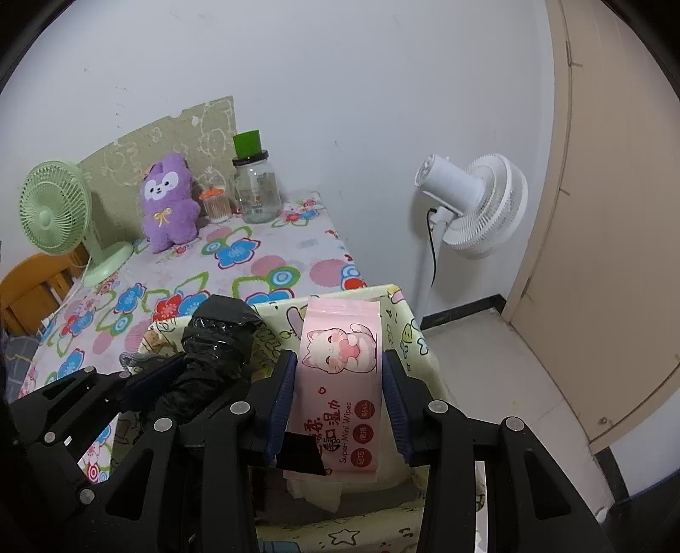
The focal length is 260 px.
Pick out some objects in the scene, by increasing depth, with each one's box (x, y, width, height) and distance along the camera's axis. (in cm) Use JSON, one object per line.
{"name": "purple plush toy", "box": [140, 152, 60, 101], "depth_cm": 43.8}
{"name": "clear plastic container", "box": [232, 131, 50, 93], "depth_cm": 45.7}
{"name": "clear plastic container", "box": [199, 188, 33, 35], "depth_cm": 49.6}
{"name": "white standing fan", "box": [414, 154, 114, 170], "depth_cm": 50.4}

